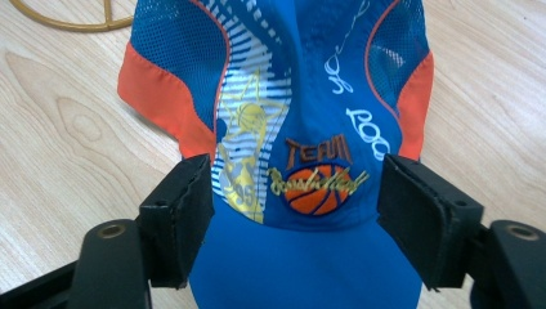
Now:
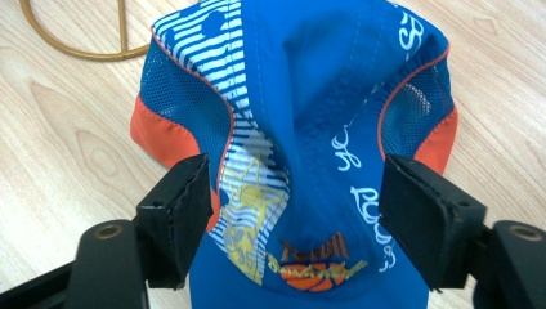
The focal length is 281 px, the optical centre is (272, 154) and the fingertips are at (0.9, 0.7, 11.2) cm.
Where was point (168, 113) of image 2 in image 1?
[159, 61]
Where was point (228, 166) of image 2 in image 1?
[226, 91]
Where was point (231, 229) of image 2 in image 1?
[228, 164]
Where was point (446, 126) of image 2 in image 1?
[424, 70]
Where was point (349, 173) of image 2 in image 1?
[343, 96]
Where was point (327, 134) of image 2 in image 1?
[321, 53]
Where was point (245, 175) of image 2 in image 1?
[244, 93]
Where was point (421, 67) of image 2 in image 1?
[399, 1]
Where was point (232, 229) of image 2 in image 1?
[230, 164]
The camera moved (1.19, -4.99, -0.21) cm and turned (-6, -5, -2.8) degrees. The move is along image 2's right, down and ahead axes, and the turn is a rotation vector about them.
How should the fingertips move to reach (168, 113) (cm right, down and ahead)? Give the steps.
Same point in image 1: (159, 61)
Lens distortion: small
Corrected for the turn = (159, 61) rotated by (6, 5, 2.8) degrees = (188, 26)
Parallax in y = 26 - 113 = -87 px
Pixels from centre = 26 - 154 = -128 px
Depth = (focal length · move down - pixels from centre · move ahead) / parallax = (281 · (-4.99) - (-128) · (-0.21)) / (-87) = (-1402.19 - 26.88) / (-87) = -1429.07 / (-87) = 16.4 cm
Right of the camera = (x - centre x) · depth / focal length = (168 - 272) · 16.4 / 281 = -6.1 cm
Down from the camera = (y - centre y) · depth / focal length = (113 - 154) · 16.4 / 281 = -2.4 cm
Offset = (right, down, depth) - fingertips = (-6.1, -2.4, 16.4) - (0.9, 0.7, 11.2) = (-7.0, -3.1, 5.2) cm
Between the fingers? no
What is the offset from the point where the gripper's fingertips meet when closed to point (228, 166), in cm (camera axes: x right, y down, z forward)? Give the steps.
Same point in image 1: (226, 91)
Lens distortion: small
Corrected for the turn = (226, 91) rotated by (6, 5, 2.8) degrees = (254, 58)
Parallax in y = 58 - 166 = -108 px
Pixels from centre = 58 - 154 = -96 px
Depth = (focal length · move down - pixels from centre · move ahead) / parallax = (281 · (-4.99) - (-96) · (-0.21)) / (-108) = (-1402.19 - 20.16) / (-108) = -1422.35 / (-108) = 13.2 cm
Right of the camera = (x - centre x) · depth / focal length = (228 - 272) · 13.2 / 281 = -2.1 cm
Down from the camera = (y - centre y) · depth / focal length = (166 - 154) · 13.2 / 281 = 0.6 cm
Offset = (right, down, depth) - fingertips = (-2.1, 0.6, 13.2) - (0.9, 0.7, 11.2) = (-3.0, -0.1, 2.0) cm
Between the fingers? no
